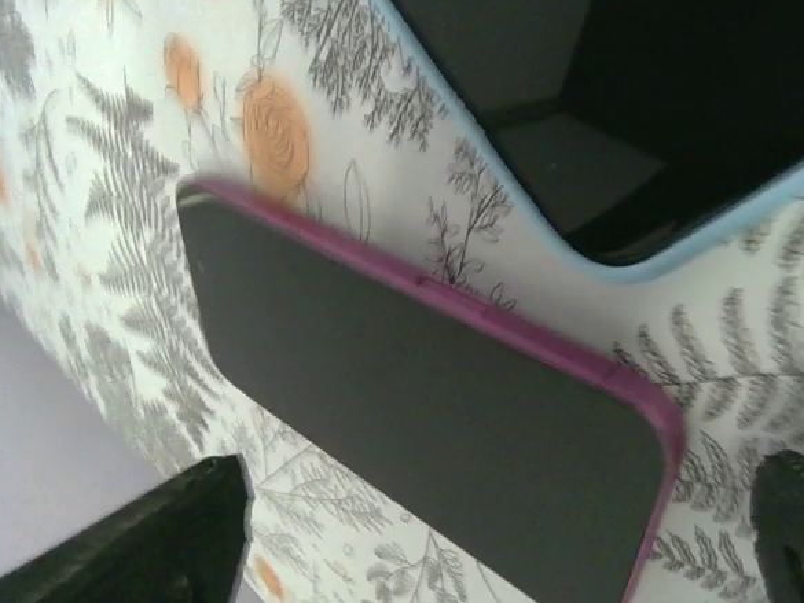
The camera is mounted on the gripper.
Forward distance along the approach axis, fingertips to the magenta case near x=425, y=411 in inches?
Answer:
1.5 inches.
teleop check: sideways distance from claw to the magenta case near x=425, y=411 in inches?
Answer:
Left: 0.7 inches.
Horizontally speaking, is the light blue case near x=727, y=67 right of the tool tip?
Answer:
Yes.
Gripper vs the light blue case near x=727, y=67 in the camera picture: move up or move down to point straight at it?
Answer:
Up.
